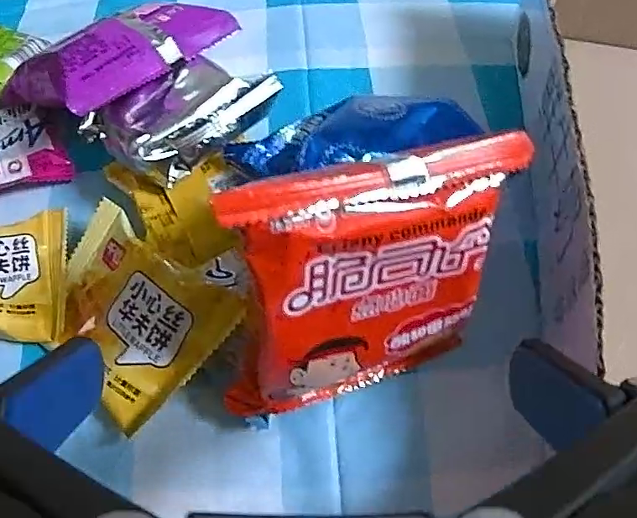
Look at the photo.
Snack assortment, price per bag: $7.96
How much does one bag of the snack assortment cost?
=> $7.96 per bag
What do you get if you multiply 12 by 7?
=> 84
At what distance from the camera does the red snack packet at column 367, row 270 appear? Report lengths in m.
=> 0.171 m
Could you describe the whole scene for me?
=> Several brightly coloured, shiny wrapped packets lie in a cardboard box with a blue and white checked cloth under them. A red packet with a cartoon face stands out in front, with yellow, purple and blue ones around it. The dark tips of a gripper reach in from the bottom corners.
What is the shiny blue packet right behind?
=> It is right behind the red packet with the cartoon face.
How far into the scene is point column 425, row 338, counting from the camera? Report lengths in m.
=> 0.210 m
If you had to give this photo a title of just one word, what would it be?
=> Snacks
Which object, point column 538, row 240 or point column 333, row 298, has more distance to the camera?
=> point column 538, row 240
